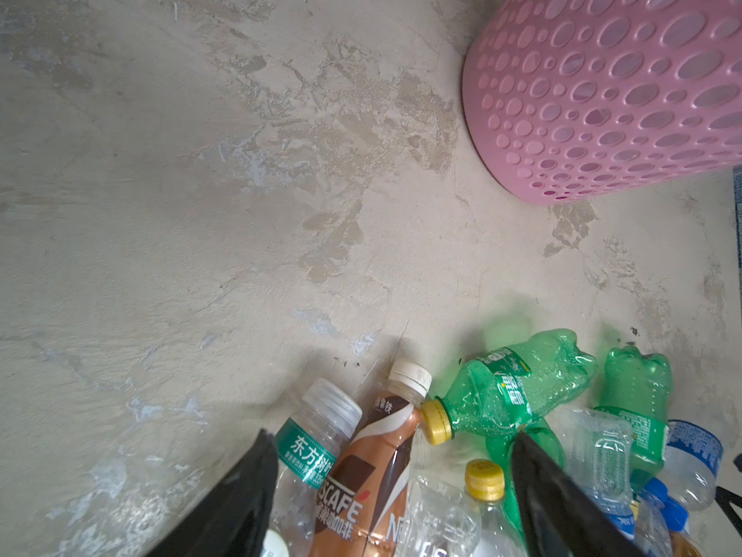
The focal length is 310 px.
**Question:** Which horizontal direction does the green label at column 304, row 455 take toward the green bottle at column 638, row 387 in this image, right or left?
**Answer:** right

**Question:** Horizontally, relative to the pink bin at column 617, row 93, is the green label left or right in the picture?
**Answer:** left

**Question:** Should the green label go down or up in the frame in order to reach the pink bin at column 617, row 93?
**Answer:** up

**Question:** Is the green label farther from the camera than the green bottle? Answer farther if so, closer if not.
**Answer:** closer

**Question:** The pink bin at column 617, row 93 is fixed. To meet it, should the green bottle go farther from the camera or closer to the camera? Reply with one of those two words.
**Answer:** closer

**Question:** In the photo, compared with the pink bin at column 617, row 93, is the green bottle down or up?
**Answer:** down

